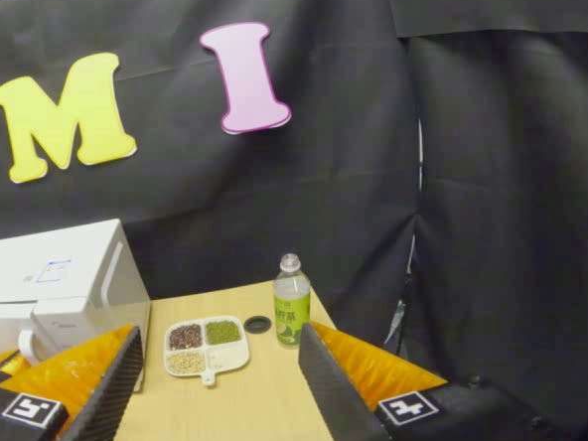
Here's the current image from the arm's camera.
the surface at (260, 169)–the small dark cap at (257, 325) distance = 40.2cm.
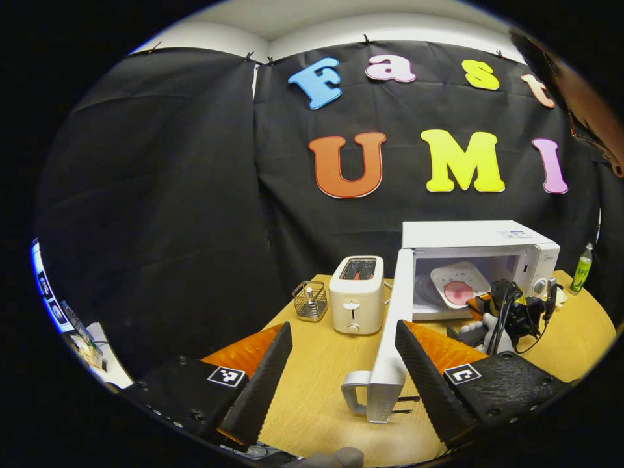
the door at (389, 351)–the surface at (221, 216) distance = 77.1cm.
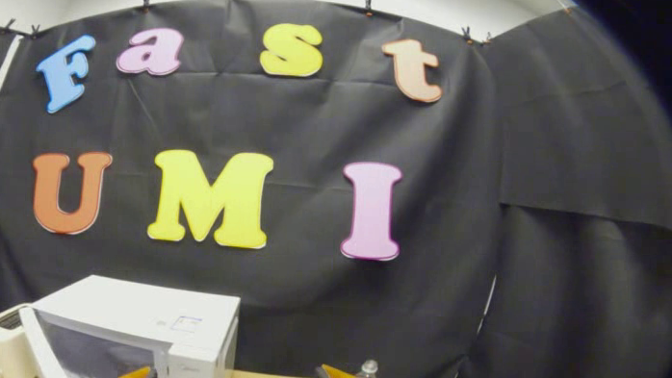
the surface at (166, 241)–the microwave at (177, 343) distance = 47.8cm.
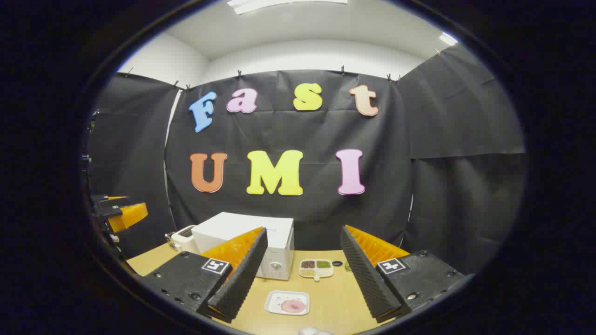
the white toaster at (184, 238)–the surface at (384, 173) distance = 119.6cm.
